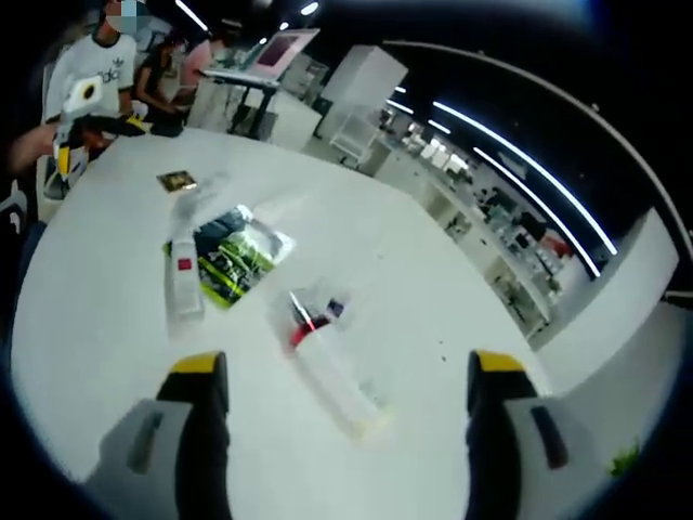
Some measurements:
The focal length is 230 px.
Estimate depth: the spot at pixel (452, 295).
around 0.511 m
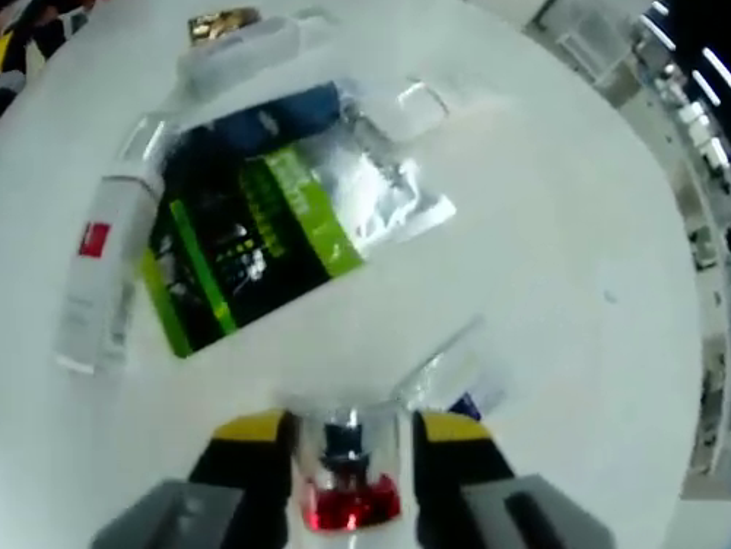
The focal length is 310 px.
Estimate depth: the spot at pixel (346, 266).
around 0.142 m
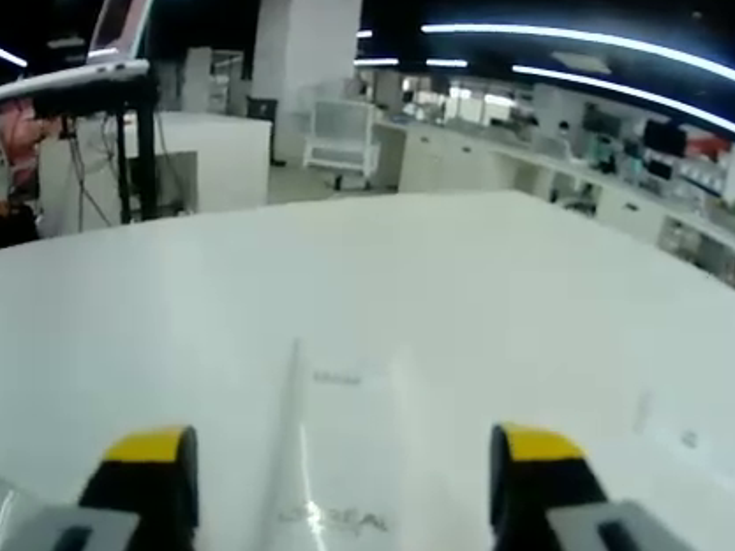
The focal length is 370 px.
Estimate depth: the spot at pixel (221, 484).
around 0.119 m
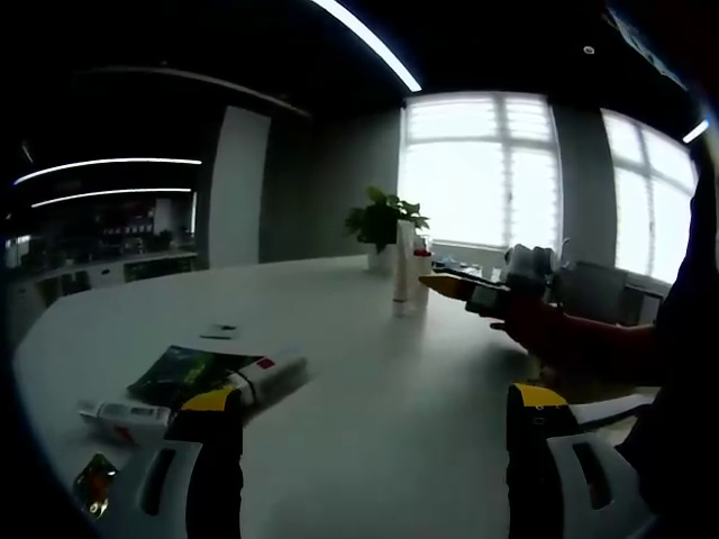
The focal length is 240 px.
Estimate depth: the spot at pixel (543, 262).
around 0.261 m
